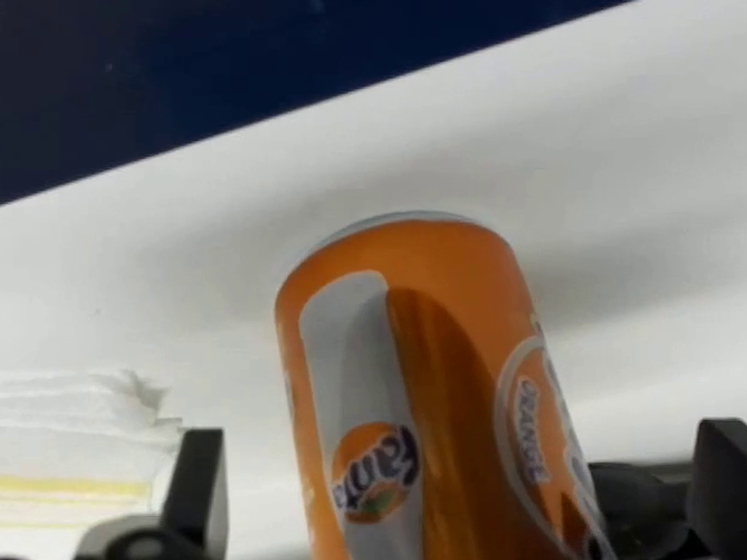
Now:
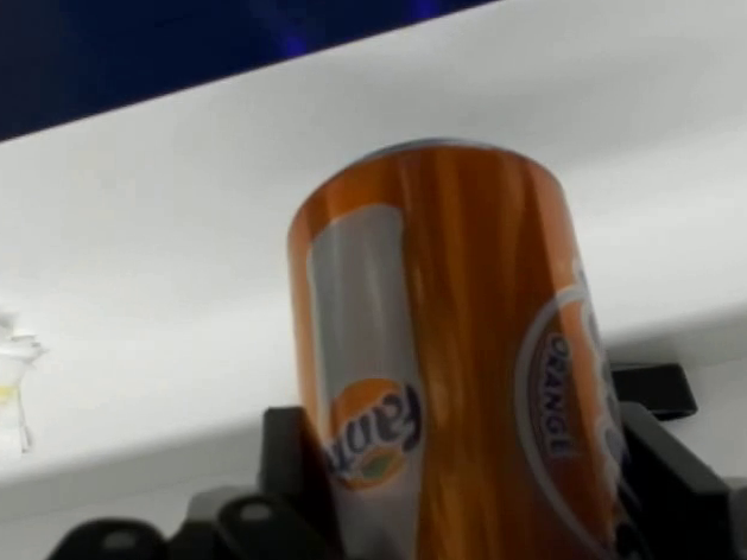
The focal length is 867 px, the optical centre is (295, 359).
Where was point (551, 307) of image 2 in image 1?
moved
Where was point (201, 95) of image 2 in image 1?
[461, 71]
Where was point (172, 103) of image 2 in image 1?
[420, 84]
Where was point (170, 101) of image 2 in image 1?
[418, 80]
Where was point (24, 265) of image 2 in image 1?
[185, 324]
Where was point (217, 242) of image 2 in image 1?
hidden
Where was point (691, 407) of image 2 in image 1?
out of view
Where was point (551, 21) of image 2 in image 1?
out of view
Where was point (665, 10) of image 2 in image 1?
out of view
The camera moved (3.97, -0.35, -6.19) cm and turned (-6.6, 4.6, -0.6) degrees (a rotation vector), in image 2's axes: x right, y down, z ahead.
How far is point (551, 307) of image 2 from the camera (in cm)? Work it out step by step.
Match in image 1: it moved, so can't triangulate
Estimated depth ≈ 14.4 cm
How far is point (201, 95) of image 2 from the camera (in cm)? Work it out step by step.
Match in image 1: (461, 71)
Lens distortion: small
Without the rotation = (461, 71) rotated by (6.6, -4.6, 0.6) degrees = (399, -39)
Disparity in x = 399 − 201 = 198 px
Pixels from centre = 399 − 295 = 104 px
Depth = (focal length × move right − pixels from centre × move ahead) / disparity = (867 × 3.97 − 104 × (-6.19)) / 198 = (3441.99 − (-643.76)) / 198 = 4085.75 / 198 = 20.6 cm
